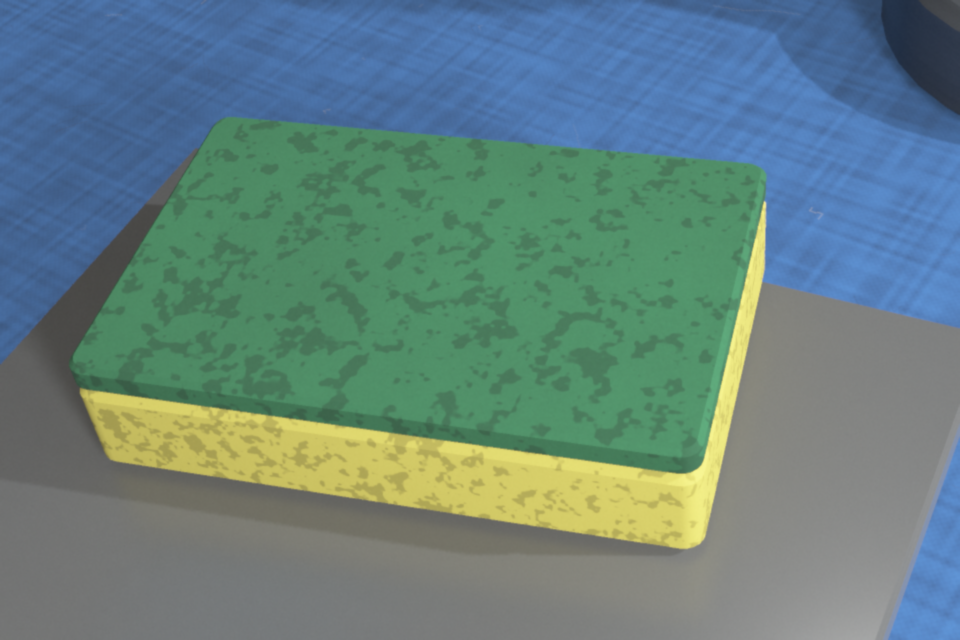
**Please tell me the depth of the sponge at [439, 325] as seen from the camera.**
27.6 centimetres

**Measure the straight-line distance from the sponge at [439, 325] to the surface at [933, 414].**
8.9 centimetres

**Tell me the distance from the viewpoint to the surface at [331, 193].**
30.5 centimetres

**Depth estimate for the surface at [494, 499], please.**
27.2 centimetres

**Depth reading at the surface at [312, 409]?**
26.8 centimetres

